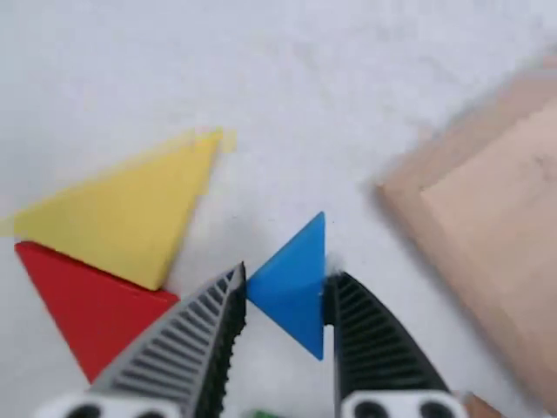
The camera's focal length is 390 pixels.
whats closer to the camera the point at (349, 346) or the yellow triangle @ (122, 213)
the point at (349, 346)
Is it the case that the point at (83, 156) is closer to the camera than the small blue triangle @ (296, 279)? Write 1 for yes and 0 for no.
0
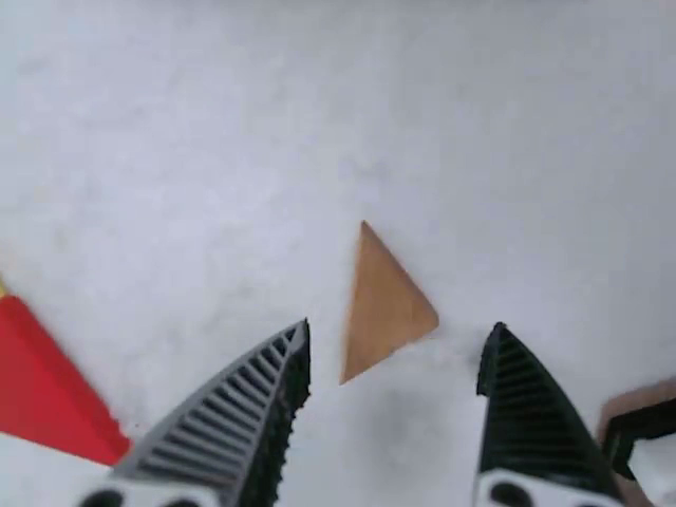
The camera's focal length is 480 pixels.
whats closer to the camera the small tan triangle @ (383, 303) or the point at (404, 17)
the point at (404, 17)
